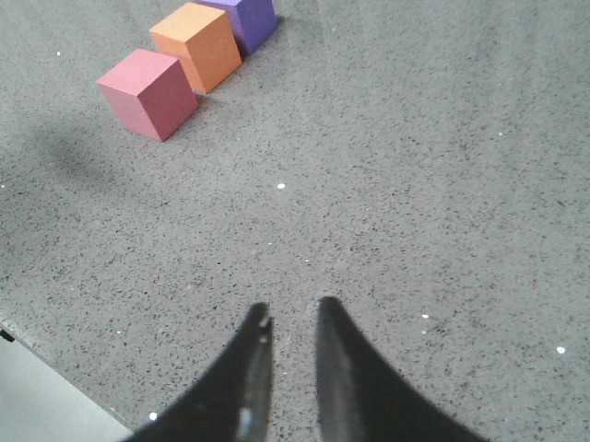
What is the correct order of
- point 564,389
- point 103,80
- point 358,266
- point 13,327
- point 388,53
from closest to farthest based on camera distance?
1. point 564,389
2. point 358,266
3. point 13,327
4. point 103,80
5. point 388,53

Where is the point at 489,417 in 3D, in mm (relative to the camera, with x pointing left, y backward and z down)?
(-110, -253, 115)

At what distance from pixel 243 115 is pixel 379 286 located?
0.774 feet

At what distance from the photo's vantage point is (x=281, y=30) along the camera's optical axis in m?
0.546

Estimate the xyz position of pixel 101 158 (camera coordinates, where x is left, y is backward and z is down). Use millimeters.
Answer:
(191, -459, -52)

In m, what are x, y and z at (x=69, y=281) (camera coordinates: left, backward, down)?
(0.179, -0.368, 0.057)

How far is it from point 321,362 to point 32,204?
420 mm

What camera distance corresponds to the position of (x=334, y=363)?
0.086 m

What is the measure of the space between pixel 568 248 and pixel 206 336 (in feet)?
0.828

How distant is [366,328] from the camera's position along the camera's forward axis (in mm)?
298

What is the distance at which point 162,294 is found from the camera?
34.4cm

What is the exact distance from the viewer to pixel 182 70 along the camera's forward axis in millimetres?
447

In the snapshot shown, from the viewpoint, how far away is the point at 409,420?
6.6 centimetres

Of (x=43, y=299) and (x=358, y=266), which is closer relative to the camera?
(x=358, y=266)

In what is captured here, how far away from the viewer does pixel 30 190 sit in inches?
17.68

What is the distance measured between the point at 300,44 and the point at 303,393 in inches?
15.20

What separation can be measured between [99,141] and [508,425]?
437 mm

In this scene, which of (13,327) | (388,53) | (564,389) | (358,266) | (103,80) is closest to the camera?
(564,389)

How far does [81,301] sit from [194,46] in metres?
0.267

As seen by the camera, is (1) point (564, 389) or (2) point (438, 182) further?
(2) point (438, 182)

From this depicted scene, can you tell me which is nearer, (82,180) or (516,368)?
(516,368)

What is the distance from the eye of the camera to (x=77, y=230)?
15.83 inches

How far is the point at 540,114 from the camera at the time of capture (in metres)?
0.387
